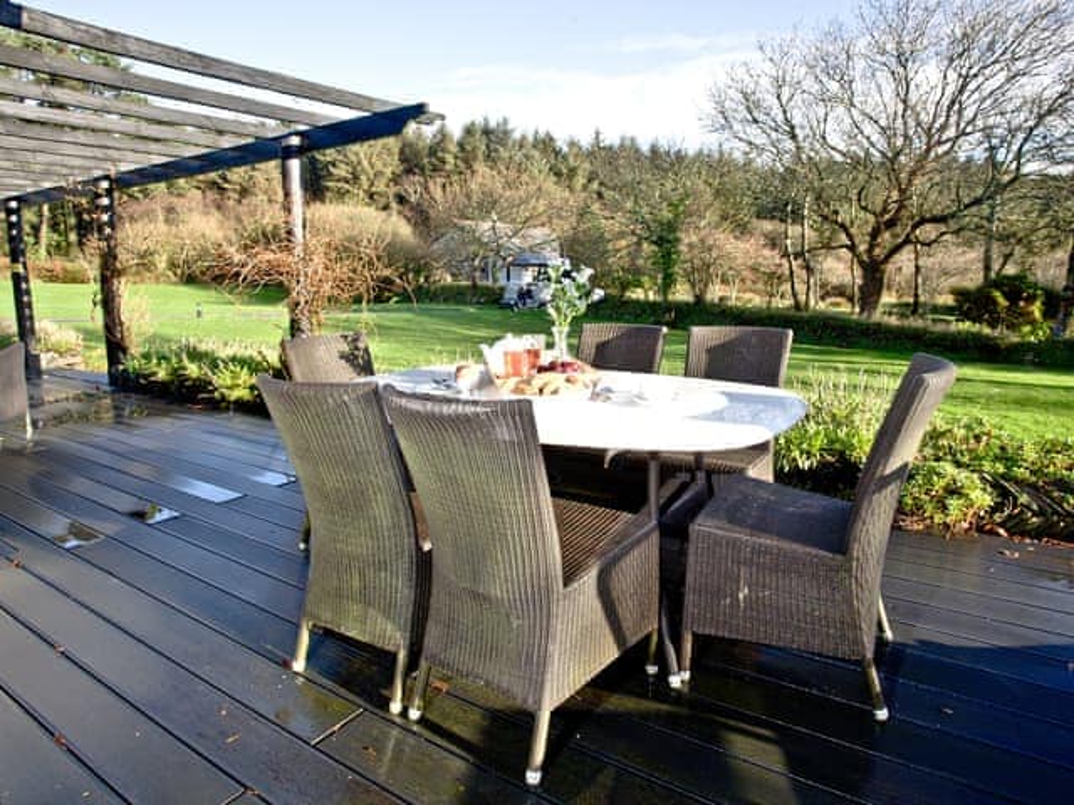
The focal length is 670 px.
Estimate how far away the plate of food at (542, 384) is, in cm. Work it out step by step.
Endpoints: (498, 386), (596, 383)
Real size: about 35.9 cm
Size in pixels = sqrt((596 - 498)^2 + (386 - 383)^2) = 98 px
Distance from the camera = focal length * real size / size in pixels = 670 * 35.9 / 98 = 245.4 cm
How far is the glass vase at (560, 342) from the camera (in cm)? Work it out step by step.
Endpoints: (560, 326), (560, 360)
Real size: about 14.6 cm
Size in pixels = 360 - 326 = 34 px
Distance from the camera = focal length * real size / size in pixels = 670 * 14.6 / 34 = 287.7 cm
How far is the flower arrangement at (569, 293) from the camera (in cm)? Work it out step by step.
Endpoints: (564, 266), (564, 328)
Real size: about 25.8 cm
Size in pixels = 328 - 266 = 62 px
Distance from the camera = focal length * real size / size in pixels = 670 * 25.8 / 62 = 278.8 cm
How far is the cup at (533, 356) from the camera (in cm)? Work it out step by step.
Endpoints: (530, 334), (534, 372)
Real size: about 15.6 cm
Size in pixels = sqrt((534 - 530)^2 + (372 - 334)^2) = 38 px
Distance from the camera = focal length * real size / size in pixels = 670 * 15.6 / 38 = 275.1 cm
